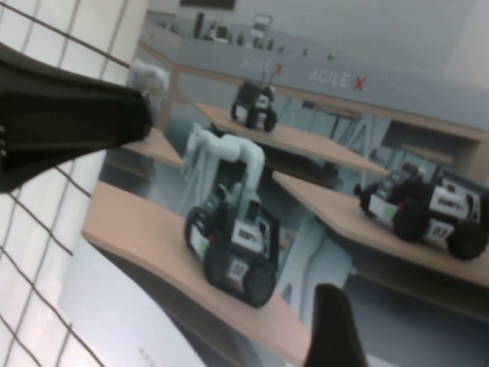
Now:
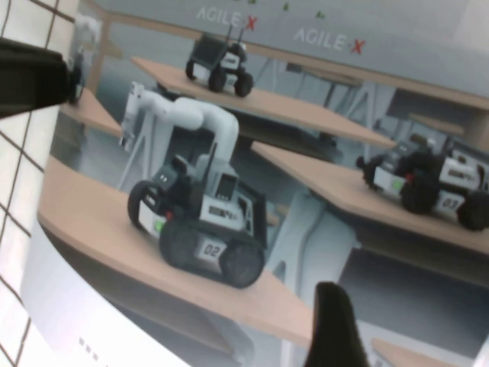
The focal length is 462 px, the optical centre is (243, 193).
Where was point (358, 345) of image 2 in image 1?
on the gripper
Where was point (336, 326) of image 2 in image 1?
on the gripper
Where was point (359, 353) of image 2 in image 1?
on the gripper
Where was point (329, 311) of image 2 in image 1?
on the gripper
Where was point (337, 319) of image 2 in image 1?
on the gripper
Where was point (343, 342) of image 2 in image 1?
on the gripper
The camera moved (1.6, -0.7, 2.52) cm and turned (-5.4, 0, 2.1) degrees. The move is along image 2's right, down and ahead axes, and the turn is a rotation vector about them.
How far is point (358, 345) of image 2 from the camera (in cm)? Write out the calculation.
Same point in image 1: it moves with the camera, so can't triangulate
Estimated depth ≈ 8.8 cm
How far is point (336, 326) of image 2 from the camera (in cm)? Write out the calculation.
Same point in image 1: it moves with the camera, so can't triangulate
Estimated depth ≈ 9.4 cm
